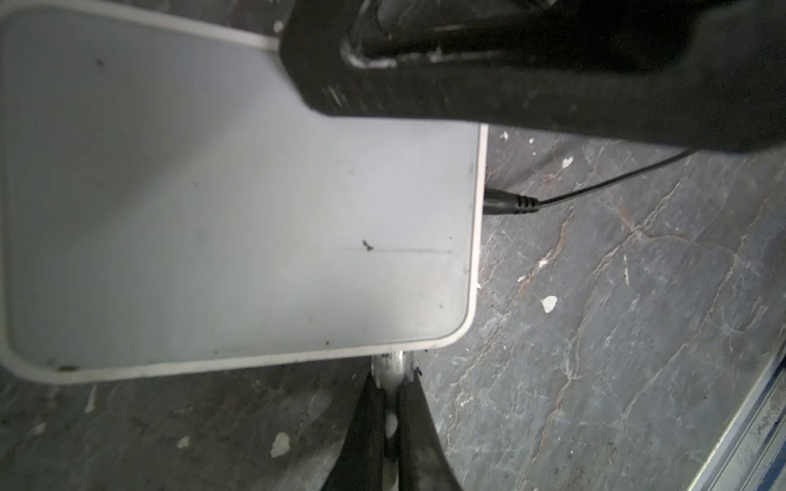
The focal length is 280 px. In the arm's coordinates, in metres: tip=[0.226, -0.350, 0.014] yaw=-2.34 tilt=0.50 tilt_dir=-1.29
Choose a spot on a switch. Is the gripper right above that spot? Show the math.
Switch: at (238, 203)
Spot straight below the gripper: (389, 391)
Offset right in the image ~ -0.042 m
Offset up in the image ~ 0.058 m
Image right, in the arm's axes = (cos(yaw), sin(yaw)) = (cos(-2.34), sin(-2.34)) = (-0.696, -0.718)
Image up, in the arm's axes = (-sin(yaw), cos(yaw)) = (0.718, -0.696)
Move = offset right * image right + offset up * image up = -0.042 * (-0.696, -0.718) + 0.058 * (0.718, -0.696) = (0.071, -0.010) m
Target = tip + move = (0.226, -0.350) + (0.071, -0.010) = (0.297, -0.360) m
Length of the move = sqrt(0.071**2 + (-0.010)**2) = 0.072 m
Lined up (within 0.02 m)? 0.072 >= 0.02, so no
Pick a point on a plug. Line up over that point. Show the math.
Plug: at (391, 367)
Spot straight below the gripper: (389, 391)
Offset right in the image ~ -0.003 m
Offset up in the image ~ 0.013 m
Image right, in the arm's axes = (cos(yaw), sin(yaw)) = (cos(-2.34), sin(-2.34)) = (-0.696, -0.718)
Image up, in the arm's axes = (-sin(yaw), cos(yaw)) = (0.718, -0.696)
Move = offset right * image right + offset up * image up = -0.003 * (-0.696, -0.718) + 0.013 * (0.718, -0.696) = (0.011, -0.007) m
Target = tip + move = (0.226, -0.350) + (0.011, -0.007) = (0.237, -0.357) m
Length of the move = sqrt(0.011**2 + (-0.007)**2) = 0.013 m
Already lined up (within 0.02 m)? 0.013 < 0.02, so yes
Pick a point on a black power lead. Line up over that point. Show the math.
Black power lead: at (510, 203)
Spot straight below the gripper: (389, 391)
Offset right in the image ~ 0.043 m
Offset up in the image ~ 0.060 m
Image right, in the arm's axes = (cos(yaw), sin(yaw)) = (cos(-2.34), sin(-2.34)) = (-0.696, -0.718)
Image up, in the arm's axes = (-sin(yaw), cos(yaw)) = (0.718, -0.696)
Move = offset right * image right + offset up * image up = 0.043 * (-0.696, -0.718) + 0.060 * (0.718, -0.696) = (0.013, -0.073) m
Target = tip + move = (0.226, -0.350) + (0.013, -0.073) = (0.239, -0.423) m
Length of the move = sqrt(0.013**2 + (-0.073)**2) = 0.074 m
Already lined up (within 0.02 m)? 0.074 >= 0.02, so no
